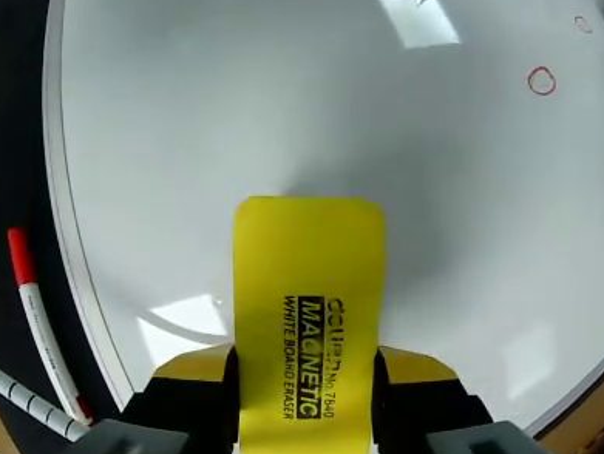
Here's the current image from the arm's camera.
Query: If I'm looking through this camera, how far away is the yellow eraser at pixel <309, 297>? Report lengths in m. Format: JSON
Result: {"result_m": 0.093}
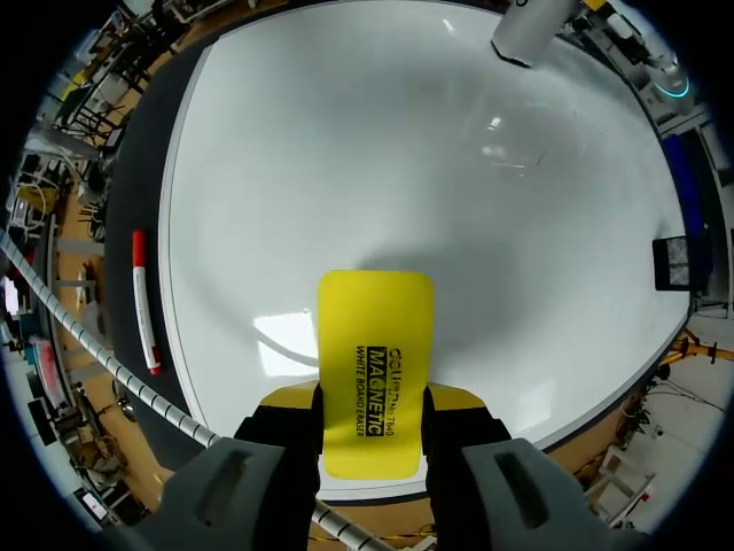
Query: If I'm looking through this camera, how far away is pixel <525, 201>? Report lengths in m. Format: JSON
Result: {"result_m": 0.154}
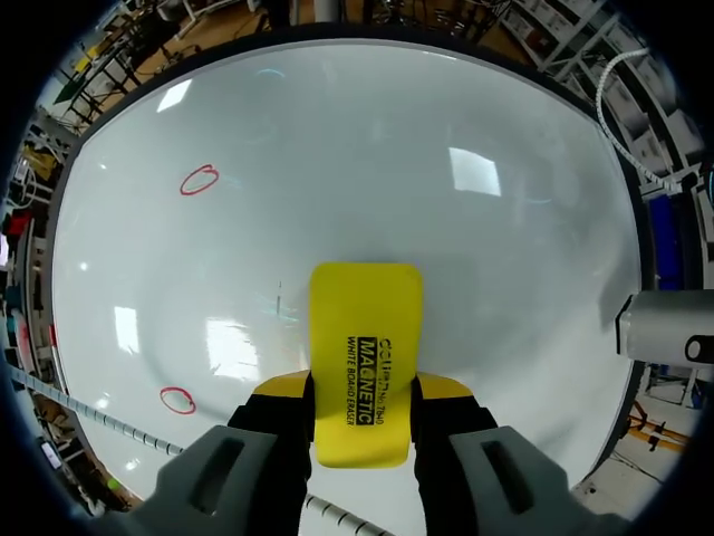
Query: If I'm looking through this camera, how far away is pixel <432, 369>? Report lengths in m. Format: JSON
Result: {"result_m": 0.125}
